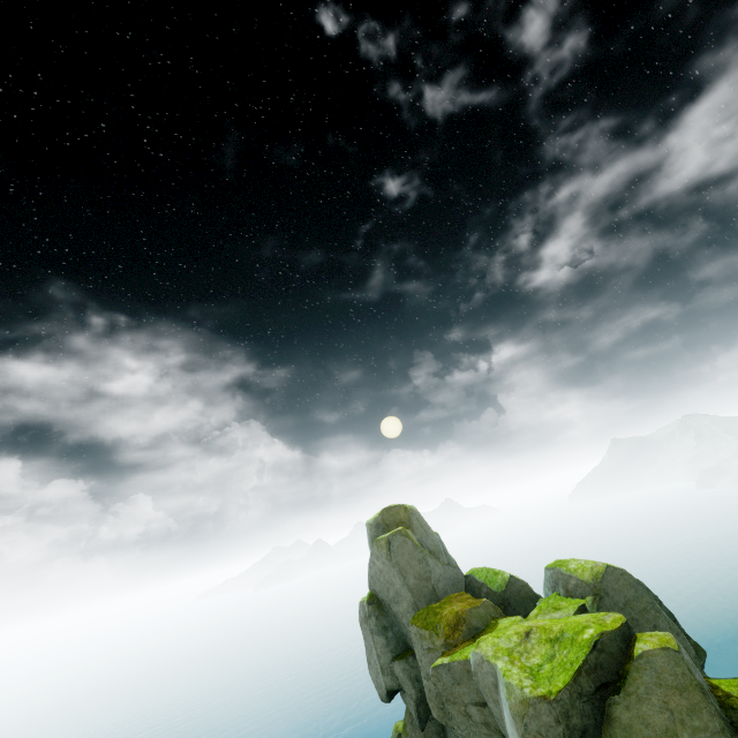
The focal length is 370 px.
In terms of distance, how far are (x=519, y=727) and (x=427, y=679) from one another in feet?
15.9

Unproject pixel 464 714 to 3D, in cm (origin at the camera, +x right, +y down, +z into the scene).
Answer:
(233, 847, 905)

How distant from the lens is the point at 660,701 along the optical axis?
648 centimetres

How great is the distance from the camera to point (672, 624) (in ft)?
31.1

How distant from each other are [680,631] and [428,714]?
8.06 m

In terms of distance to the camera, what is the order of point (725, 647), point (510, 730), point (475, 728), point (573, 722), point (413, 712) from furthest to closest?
point (725, 647) > point (413, 712) > point (475, 728) > point (510, 730) > point (573, 722)

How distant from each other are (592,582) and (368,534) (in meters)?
8.57

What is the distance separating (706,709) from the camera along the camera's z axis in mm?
6234

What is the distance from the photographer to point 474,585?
13.2m

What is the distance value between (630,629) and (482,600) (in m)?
4.88

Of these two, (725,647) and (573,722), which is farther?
(725,647)

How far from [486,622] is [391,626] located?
12.8 ft

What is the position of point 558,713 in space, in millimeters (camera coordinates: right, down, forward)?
(3402, 6173, 6617)

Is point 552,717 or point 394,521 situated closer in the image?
point 552,717

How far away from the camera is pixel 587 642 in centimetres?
741

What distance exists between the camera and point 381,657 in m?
13.0

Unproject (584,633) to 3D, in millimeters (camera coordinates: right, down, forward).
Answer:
(4469, 5499, 7668)

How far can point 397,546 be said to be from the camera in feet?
45.5

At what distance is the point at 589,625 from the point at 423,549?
6760 millimetres

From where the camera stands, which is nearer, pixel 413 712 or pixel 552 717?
pixel 552 717

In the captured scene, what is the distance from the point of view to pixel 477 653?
8.29 metres

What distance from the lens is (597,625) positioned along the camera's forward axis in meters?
7.78

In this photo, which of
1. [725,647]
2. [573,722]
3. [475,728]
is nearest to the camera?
[573,722]
